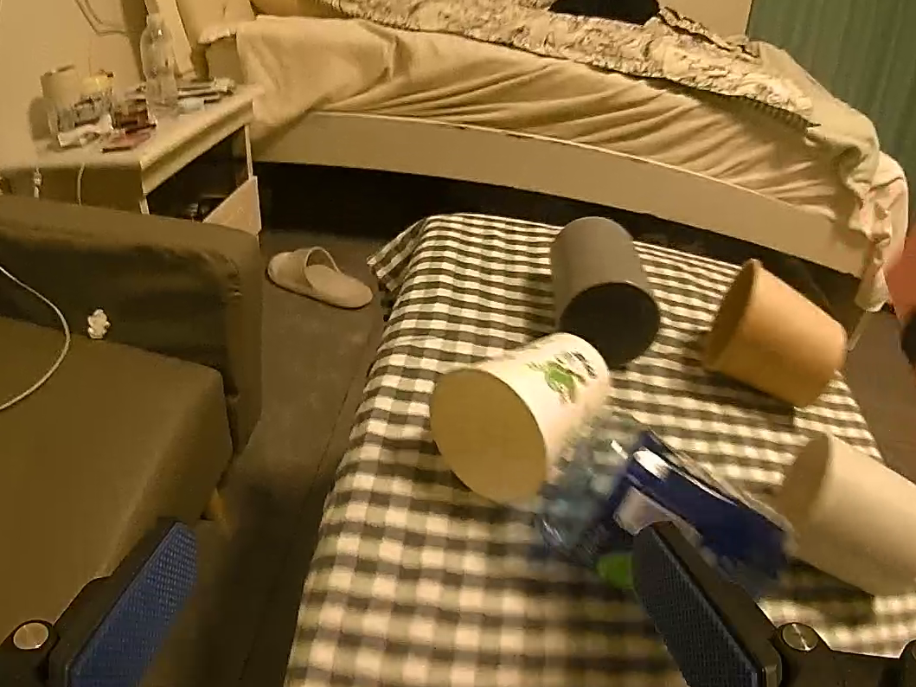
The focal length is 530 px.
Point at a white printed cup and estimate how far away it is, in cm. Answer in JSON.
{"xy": [520, 412], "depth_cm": 22.4}
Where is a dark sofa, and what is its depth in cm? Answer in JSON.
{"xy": [51, 459], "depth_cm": 48.6}
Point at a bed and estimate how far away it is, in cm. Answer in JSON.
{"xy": [563, 74], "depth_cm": 101.3}
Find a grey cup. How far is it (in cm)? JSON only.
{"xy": [602, 285], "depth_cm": 30.7}
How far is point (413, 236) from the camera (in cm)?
49.7
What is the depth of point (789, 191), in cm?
103.5
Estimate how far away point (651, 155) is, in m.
1.085
